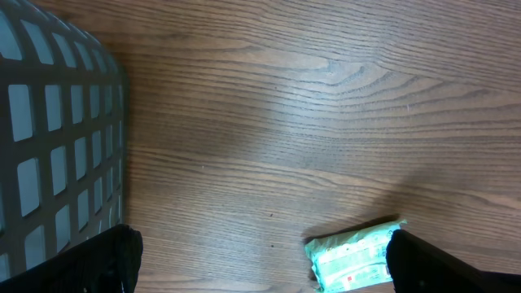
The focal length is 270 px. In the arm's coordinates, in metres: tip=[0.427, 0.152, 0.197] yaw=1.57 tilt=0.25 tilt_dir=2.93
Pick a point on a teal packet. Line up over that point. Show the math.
Teal packet: pixel (346, 255)
Going straight down, the gripper lands at: (251, 138)
Error right in the image ≈ 0.107 m
Error up in the image ≈ -0.129 m
Image right, in the arm's axes = (cos(yaw), sin(yaw)) = (cos(1.57), sin(1.57)) = (0.001, 1.000)
Image up, in the arm's axes = (-sin(yaw), cos(yaw)) = (-1.000, 0.001)
Move = error right × image right + error up × image up = 0.107 × (0.001, 1.000) + (-0.129) × (-1.000, 0.001) = (0.129, 0.107) m
New position = tip + move = (0.427, 0.152) + (0.129, 0.107) = (0.556, 0.259) m
Length of the move = √(0.129² + 0.107²) = 0.168 m
Already lined up (within 0.02 m)? 0.168 ≥ 0.02, so no
